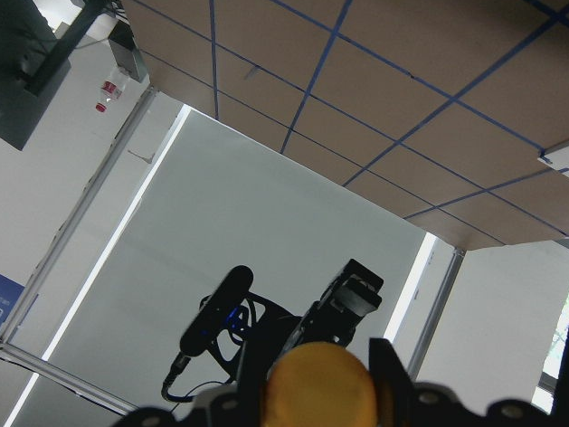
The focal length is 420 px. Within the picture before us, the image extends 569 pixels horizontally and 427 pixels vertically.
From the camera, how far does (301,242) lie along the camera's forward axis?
7.792 ft

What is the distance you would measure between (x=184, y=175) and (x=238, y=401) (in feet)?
7.653

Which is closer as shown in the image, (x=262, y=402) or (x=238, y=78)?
(x=262, y=402)

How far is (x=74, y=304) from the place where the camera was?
2263 mm

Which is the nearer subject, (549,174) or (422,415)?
(422,415)

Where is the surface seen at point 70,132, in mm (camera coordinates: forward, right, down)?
(2476, -1266, -478)

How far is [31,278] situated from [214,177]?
1252 millimetres

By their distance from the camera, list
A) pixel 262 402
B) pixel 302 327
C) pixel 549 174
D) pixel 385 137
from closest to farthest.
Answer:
pixel 262 402 → pixel 302 327 → pixel 549 174 → pixel 385 137

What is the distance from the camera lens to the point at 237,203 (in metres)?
2.369

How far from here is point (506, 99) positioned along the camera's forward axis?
67.5 cm

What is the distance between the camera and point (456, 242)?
4.752 feet

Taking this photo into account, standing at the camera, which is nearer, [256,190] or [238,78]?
[238,78]

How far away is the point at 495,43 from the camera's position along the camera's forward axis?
58.1cm

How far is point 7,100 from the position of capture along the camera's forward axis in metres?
1.086

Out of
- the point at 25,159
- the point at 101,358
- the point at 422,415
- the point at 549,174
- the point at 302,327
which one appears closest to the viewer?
the point at 422,415

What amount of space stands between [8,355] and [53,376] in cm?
14.6

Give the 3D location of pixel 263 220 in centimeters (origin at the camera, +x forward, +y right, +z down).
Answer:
(237.1, -11.8, 3.8)

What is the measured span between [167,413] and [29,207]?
8.913 ft

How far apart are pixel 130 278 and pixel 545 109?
83.45 inches

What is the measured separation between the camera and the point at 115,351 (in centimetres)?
224.4

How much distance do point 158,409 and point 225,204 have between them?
227.5 centimetres

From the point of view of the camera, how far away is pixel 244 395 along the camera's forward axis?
11.8 cm

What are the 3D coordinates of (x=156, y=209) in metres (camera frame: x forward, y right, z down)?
(2.335, -0.709, -0.023)
